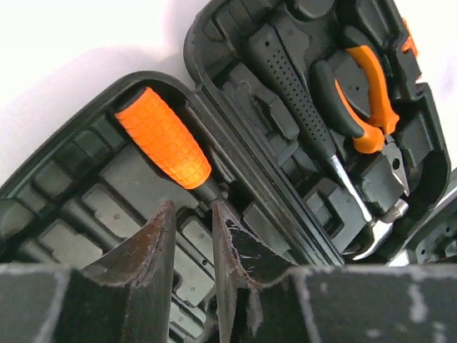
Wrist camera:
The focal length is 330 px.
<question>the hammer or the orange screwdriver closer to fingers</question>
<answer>The orange screwdriver</answer>
